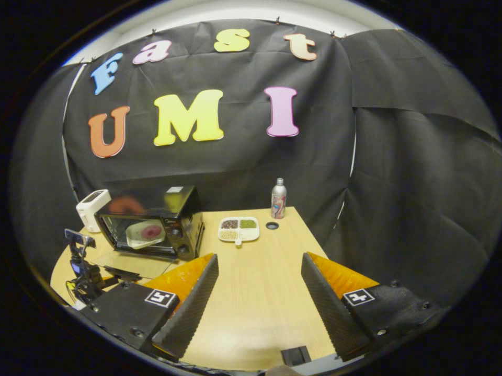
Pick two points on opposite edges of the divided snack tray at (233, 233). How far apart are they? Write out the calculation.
Real span ≈ 15.7 cm
Edges: (218, 231), (259, 231)
Span in the image = 259 - 218 = 41 px
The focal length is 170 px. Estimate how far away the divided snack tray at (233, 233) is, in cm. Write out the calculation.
Distance from the camera = focal length * real span / span in the image = 170 * 15.7 / 41 = 65.1 cm
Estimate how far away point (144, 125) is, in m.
0.634
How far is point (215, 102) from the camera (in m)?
0.672
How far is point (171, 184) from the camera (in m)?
0.777
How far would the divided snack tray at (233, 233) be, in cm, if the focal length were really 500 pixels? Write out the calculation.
Distance from the camera = focal length * real span / span in the image = 500 * 15.7 / 41 = 191.5 cm
